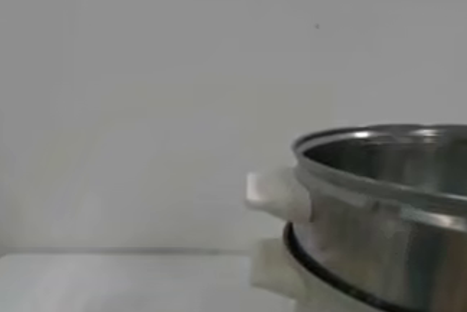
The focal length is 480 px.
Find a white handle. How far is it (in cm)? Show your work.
Location: (274, 192)
Endpoints: (245, 195), (309, 195)
Size in the image = 309 − 245 = 64 px
Actual size ≈ 4.4 cm
Depth = focal length × actual size / size in the image = 480 × 4.4 / 64 = 33.0 cm
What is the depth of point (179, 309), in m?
0.565
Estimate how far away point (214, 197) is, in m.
0.704
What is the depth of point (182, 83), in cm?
65.4
